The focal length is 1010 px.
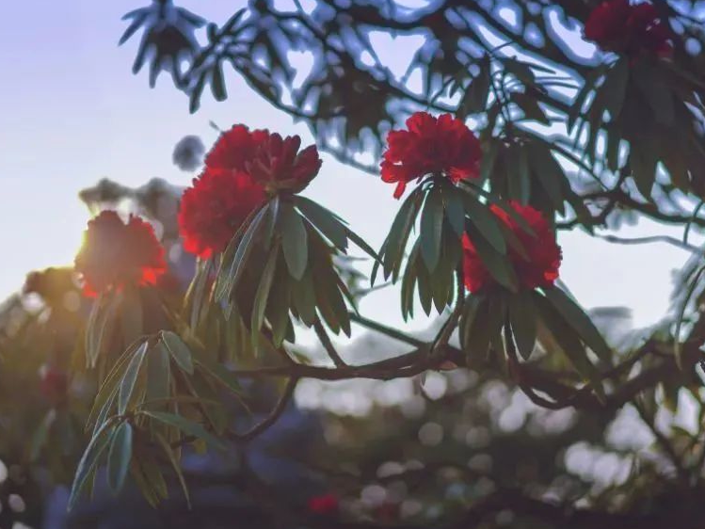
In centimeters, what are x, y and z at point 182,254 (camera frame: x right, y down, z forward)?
(-64, -4, 381)

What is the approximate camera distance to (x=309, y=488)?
13.2 feet

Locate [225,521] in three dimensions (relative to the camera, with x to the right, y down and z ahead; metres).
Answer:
(-0.46, 0.93, 3.69)

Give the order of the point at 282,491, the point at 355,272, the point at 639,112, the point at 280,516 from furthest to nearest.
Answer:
1. the point at 282,491
2. the point at 355,272
3. the point at 280,516
4. the point at 639,112

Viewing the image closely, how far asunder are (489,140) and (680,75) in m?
0.37

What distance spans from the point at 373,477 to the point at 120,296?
807 mm

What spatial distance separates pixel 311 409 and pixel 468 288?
3.35 m

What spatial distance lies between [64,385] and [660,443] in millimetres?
1379

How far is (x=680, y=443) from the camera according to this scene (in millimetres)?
2871

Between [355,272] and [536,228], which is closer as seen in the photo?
[536,228]

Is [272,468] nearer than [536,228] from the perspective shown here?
No

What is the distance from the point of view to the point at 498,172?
1871mm

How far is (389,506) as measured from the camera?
3325 millimetres

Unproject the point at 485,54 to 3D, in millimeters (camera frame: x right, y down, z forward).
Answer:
(263, -417, 2003)

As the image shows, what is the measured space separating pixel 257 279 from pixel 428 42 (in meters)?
1.15

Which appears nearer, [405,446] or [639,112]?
[639,112]

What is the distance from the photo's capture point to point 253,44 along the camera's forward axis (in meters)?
2.45

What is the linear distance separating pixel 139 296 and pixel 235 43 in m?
0.86

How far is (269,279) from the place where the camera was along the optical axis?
141cm

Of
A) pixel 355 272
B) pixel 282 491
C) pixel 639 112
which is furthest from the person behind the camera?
pixel 282 491

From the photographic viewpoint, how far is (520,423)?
4419 mm

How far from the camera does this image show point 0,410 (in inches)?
98.3

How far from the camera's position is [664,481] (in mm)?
2515
